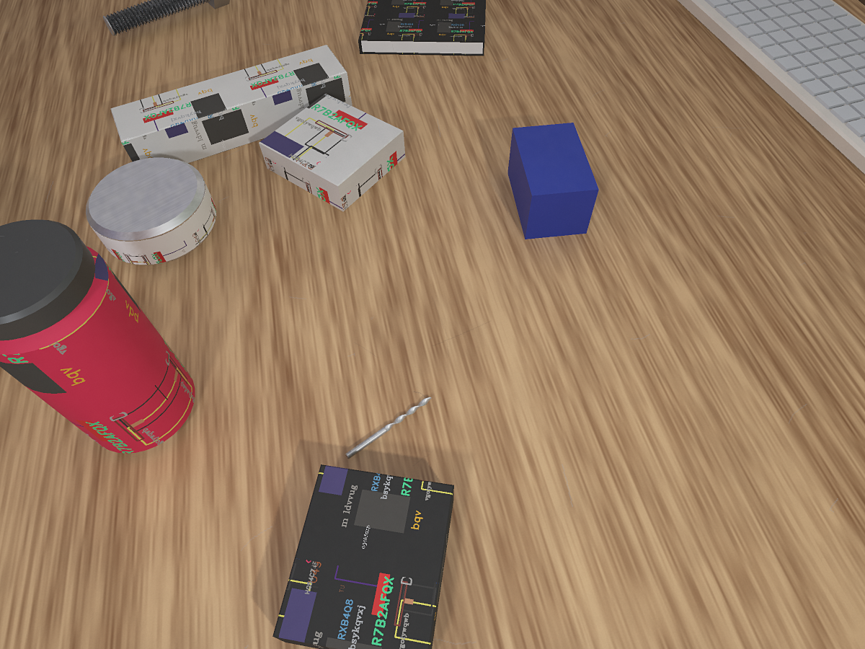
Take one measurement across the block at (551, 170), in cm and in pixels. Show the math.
Physical span: about 8.4 cm
Edges: (547, 125), (558, 235)
Span in the image = sqrt((558 - 547)^2 + (235 - 125)^2) = 111 px
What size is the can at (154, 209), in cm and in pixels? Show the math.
Physical span: about 8.1 cm
Edges: (99, 237), (205, 184)
Span in the image = sqrt((205 - 99)^2 + (237 - 184)^2) = 119 px
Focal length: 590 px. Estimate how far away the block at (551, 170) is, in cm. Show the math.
Distance from the camera = focal length * physical span / span in the image = 590 * 8.4 / 111 = 44.6 cm
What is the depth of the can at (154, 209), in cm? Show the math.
Distance from the camera = focal length * physical span / span in the image = 590 * 8.1 / 119 = 40.2 cm
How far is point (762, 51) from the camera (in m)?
0.544
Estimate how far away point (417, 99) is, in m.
0.539
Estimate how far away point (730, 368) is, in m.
0.377
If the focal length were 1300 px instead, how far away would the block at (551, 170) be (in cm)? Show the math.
Distance from the camera = focal length * physical span / span in the image = 1300 * 8.4 / 111 = 98.4 cm
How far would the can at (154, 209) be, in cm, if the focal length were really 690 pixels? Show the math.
Distance from the camera = focal length * physical span / span in the image = 690 * 8.1 / 119 = 47.0 cm
